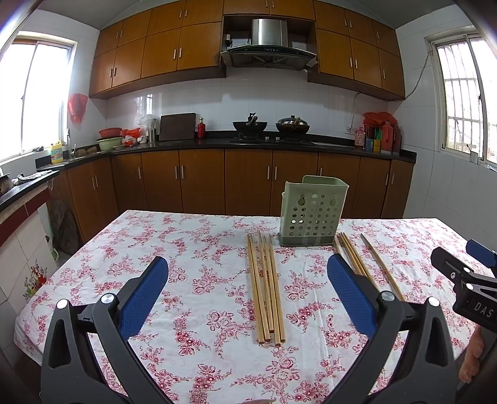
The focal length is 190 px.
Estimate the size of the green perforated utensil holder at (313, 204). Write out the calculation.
True span: about 15.3 cm
Opposite edges: (309, 245), (316, 175)
Span in the image = sqrt((316 - 309)^2 + (245 - 175)^2) = 70 px
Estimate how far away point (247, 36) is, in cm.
151.4
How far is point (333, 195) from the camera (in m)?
0.352
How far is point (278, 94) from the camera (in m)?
1.762
